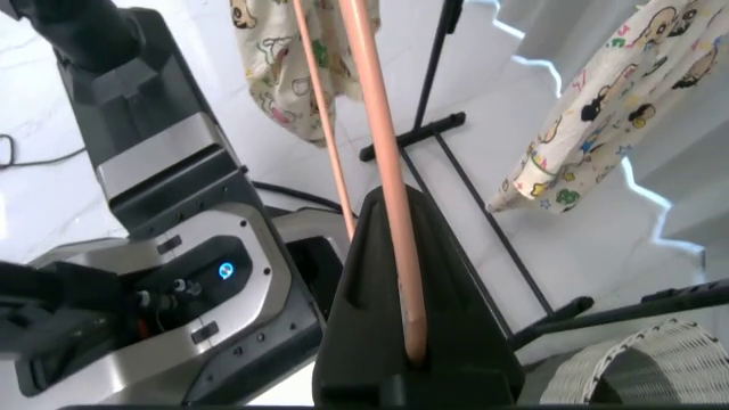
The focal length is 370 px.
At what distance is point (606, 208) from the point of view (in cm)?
121.6

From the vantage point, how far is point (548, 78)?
4.670ft

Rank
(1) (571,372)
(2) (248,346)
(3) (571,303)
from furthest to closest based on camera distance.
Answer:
(3) (571,303) → (1) (571,372) → (2) (248,346)

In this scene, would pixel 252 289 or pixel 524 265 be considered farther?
pixel 524 265

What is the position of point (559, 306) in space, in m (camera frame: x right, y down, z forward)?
(0.583, 0.304, 1.082)

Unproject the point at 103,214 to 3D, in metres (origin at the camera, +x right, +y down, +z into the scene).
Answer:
(-0.771, 0.030, 1.074)

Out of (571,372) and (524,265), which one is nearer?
(571,372)

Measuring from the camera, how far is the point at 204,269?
0.406 metres

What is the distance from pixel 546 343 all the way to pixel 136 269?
1.039 metres

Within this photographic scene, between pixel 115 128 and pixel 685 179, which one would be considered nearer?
pixel 115 128

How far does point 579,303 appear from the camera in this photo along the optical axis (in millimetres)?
1064

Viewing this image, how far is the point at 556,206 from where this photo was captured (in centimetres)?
79.6

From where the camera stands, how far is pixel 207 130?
42.9cm

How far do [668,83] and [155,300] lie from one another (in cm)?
69.4

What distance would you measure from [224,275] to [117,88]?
279 millimetres

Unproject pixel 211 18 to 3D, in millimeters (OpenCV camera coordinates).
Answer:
(-615, -750, 1469)

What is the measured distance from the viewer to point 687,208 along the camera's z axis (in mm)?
1143

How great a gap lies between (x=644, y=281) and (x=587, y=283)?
0.191 meters

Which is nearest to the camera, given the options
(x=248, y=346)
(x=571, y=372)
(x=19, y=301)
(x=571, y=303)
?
(x=19, y=301)

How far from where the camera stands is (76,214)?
107.6 centimetres

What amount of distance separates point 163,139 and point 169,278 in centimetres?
16.2

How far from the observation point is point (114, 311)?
0.304 m

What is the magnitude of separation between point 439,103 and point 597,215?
664mm
